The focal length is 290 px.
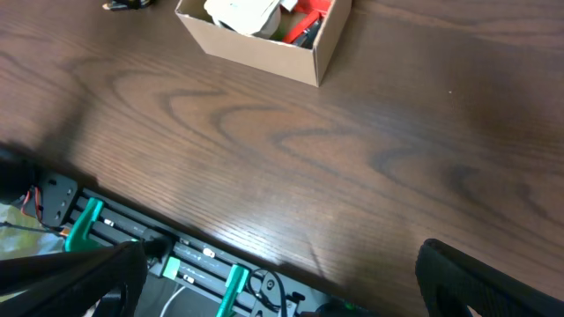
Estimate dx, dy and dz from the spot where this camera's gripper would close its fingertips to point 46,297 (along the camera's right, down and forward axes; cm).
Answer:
(-4.8, -0.6, -3.6)

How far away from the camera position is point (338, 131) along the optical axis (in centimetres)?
39.0

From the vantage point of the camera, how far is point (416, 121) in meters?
0.376

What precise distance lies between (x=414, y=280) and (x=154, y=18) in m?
0.557

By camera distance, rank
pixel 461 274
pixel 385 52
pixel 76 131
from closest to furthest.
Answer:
1. pixel 461 274
2. pixel 385 52
3. pixel 76 131

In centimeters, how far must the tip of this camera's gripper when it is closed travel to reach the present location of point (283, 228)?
28.6

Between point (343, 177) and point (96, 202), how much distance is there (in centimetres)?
34.7

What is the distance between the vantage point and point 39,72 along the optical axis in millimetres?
506

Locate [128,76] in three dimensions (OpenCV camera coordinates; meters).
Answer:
(-0.250, -0.134, 0.470)

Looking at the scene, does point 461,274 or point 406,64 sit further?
point 406,64

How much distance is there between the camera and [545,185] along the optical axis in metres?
0.334

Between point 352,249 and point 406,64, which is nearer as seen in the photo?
point 352,249

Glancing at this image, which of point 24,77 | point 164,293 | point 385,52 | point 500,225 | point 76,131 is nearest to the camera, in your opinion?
point 500,225

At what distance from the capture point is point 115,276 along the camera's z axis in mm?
79

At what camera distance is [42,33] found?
52.4 cm

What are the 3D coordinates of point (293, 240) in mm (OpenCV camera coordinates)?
(19, 108, 369)

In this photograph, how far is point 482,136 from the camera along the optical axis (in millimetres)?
358

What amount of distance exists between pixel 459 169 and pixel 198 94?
0.376m

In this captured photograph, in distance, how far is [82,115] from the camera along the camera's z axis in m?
0.469

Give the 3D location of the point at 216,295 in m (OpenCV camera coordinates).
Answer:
(-0.080, 0.175, 0.361)

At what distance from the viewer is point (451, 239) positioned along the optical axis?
338 millimetres

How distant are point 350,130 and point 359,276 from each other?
18.5 centimetres

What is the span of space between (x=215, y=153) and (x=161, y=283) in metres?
0.190

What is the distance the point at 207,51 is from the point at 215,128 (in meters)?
0.126

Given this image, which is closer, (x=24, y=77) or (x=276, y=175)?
(x=276, y=175)

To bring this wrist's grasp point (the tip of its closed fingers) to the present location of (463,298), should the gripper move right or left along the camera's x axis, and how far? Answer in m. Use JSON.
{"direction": "right", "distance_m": 0.047}

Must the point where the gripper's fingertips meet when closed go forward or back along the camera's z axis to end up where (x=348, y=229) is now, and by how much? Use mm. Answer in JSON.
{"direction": "forward", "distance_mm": 266}
